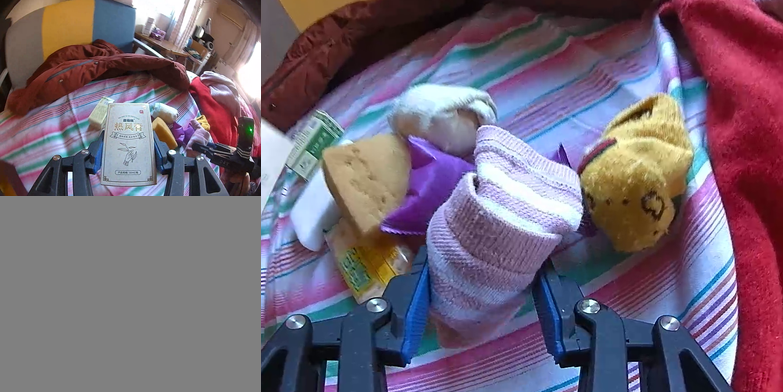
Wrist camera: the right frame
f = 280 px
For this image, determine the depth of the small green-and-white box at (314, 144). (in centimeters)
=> 25.2 cm from the camera.
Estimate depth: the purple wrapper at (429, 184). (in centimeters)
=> I'd say 15.0 cm.
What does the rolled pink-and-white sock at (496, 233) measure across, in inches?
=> 1.7 in wide.
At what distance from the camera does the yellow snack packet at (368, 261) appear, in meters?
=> I'd say 0.163 m.
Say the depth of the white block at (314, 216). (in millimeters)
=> Close to 196 mm.
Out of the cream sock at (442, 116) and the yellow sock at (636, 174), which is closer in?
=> Going with the yellow sock.
